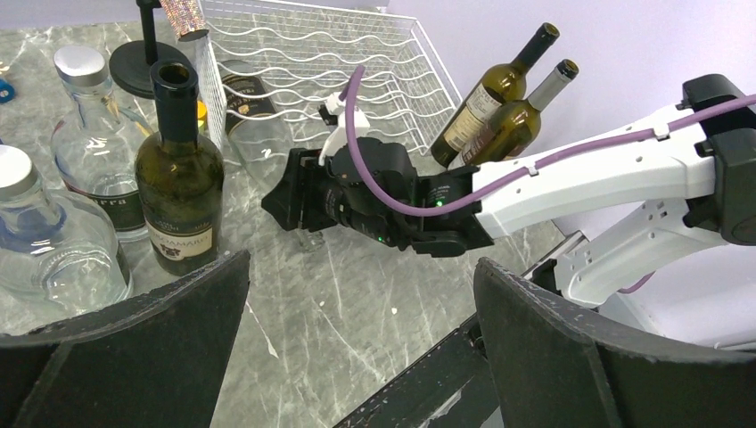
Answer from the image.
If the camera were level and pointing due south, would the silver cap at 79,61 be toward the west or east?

East.

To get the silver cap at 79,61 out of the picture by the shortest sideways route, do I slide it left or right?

Left.

